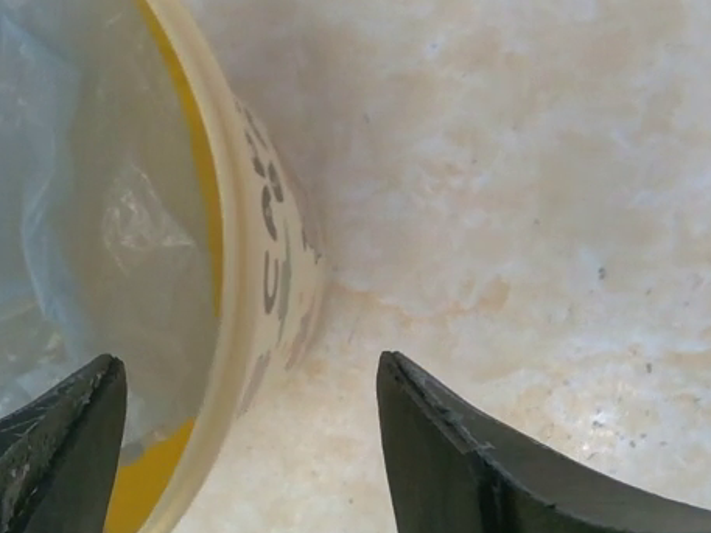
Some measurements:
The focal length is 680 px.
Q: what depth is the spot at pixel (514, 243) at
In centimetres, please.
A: 39.4 centimetres
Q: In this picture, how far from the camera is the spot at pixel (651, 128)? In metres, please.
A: 0.388 metres
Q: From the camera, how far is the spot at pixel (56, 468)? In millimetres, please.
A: 93 millimetres
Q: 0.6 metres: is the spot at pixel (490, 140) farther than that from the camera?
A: No
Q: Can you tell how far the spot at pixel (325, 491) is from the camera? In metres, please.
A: 0.402 metres
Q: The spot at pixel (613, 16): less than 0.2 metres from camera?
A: No
